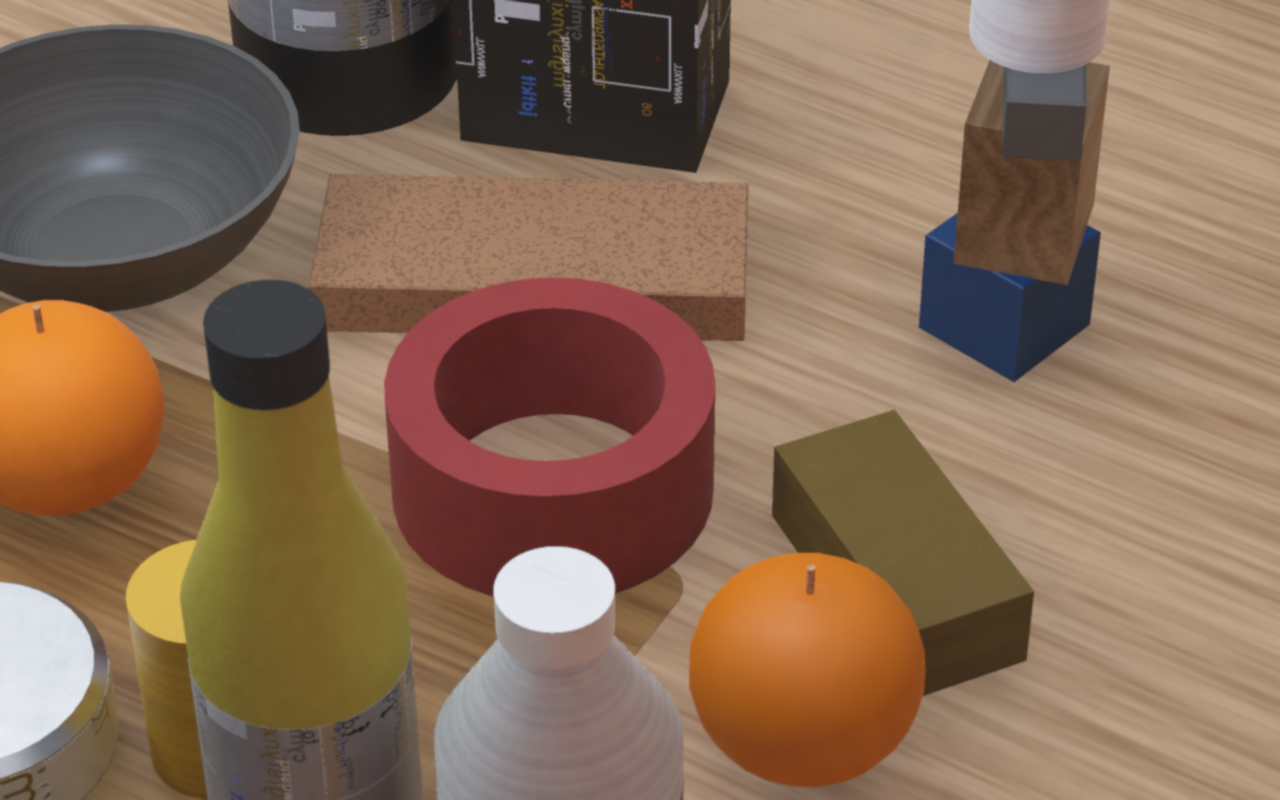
Question: What depth would a depth sensor at the camera report for the surface at (x=1086, y=279)?
Answer: approx. 110.8 cm

Question: Tell me the distance between the camera and the surface at (x=1228, y=667).
Answer: approx. 100.2 cm

Question: How much distance separates the camera from the box seen at (x=528, y=233)?
Answer: approx. 113.4 cm

Question: Work out which of the block seen at (x=907, y=541) and the surface at (x=80, y=210) is closer to the camera.
Answer: the block seen at (x=907, y=541)

